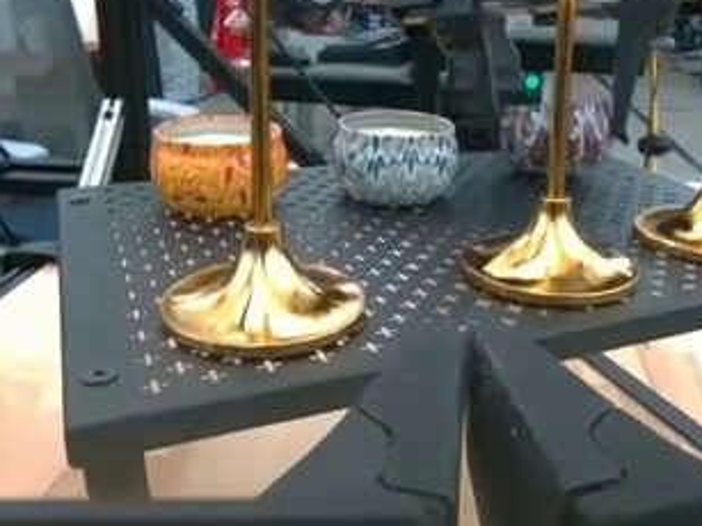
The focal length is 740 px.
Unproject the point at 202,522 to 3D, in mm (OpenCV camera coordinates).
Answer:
(-7, 12, 35)

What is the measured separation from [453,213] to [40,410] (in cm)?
27.0

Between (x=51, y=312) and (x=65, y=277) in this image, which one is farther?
(x=51, y=312)

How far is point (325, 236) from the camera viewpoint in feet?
1.06

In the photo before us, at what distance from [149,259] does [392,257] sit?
9.5 cm

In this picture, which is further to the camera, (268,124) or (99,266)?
(99,266)

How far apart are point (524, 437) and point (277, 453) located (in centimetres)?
34.7

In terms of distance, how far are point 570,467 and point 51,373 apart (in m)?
0.47

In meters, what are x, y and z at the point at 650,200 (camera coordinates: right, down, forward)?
(0.154, -0.032, 0.371)

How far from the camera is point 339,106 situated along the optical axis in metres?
1.29

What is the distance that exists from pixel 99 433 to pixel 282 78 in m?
1.15

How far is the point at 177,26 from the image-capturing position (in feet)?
2.38

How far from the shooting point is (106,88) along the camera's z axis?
0.76 metres

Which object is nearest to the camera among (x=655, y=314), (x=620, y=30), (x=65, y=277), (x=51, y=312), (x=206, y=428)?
(x=206, y=428)

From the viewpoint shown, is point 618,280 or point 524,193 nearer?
point 618,280

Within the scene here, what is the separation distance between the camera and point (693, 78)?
611.7 centimetres

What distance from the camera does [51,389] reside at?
18.41 inches

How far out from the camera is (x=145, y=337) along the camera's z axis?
0.774 feet

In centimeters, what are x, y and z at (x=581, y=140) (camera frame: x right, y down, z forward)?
(12.4, -6.6, 38.8)

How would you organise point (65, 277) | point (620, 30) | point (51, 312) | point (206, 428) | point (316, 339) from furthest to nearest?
point (51, 312) > point (620, 30) > point (65, 277) > point (316, 339) > point (206, 428)

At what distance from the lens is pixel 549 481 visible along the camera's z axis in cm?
7.0

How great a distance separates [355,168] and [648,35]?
0.569ft

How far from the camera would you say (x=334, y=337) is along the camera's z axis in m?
0.23
